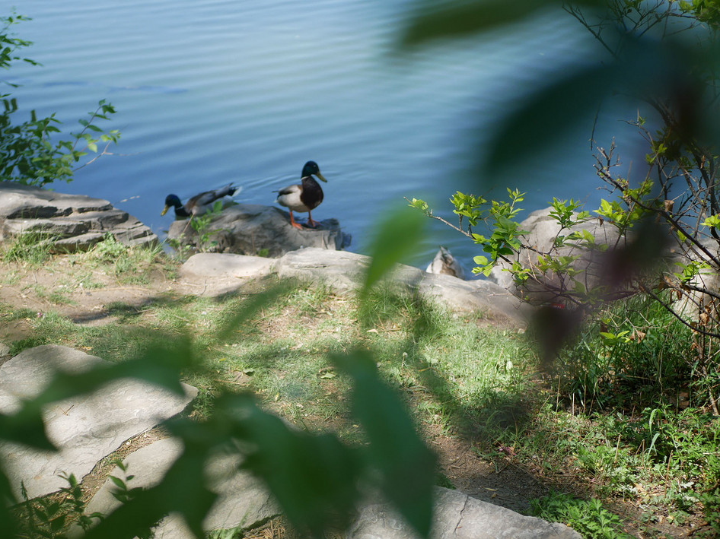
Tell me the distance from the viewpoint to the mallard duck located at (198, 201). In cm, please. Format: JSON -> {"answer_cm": 443}
